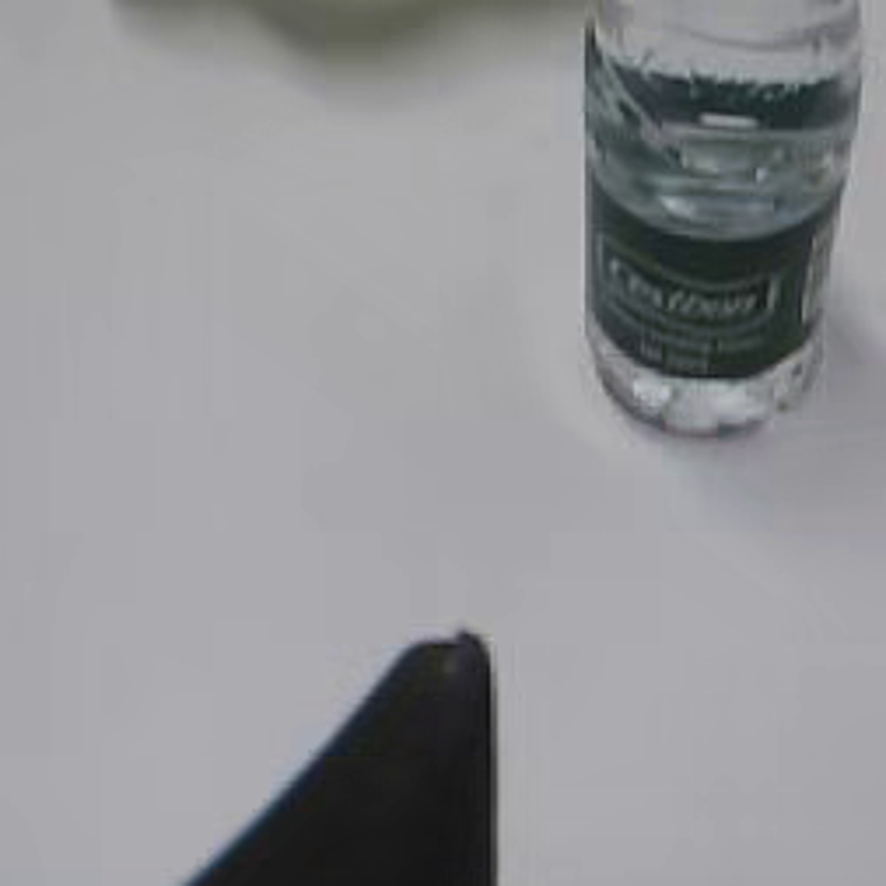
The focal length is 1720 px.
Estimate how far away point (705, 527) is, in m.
0.409
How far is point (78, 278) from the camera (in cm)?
44.8
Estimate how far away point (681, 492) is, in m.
0.414
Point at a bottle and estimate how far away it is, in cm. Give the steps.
Location: (726, 33)
Opposite edges: (586, 77), (859, 77)
Span in the image = 859 − 586 = 273 px
Real span ≈ 5.5 cm
Distance from the camera = focal length × real span / span in the image = 1720 × 5.5 / 273 = 34.7 cm
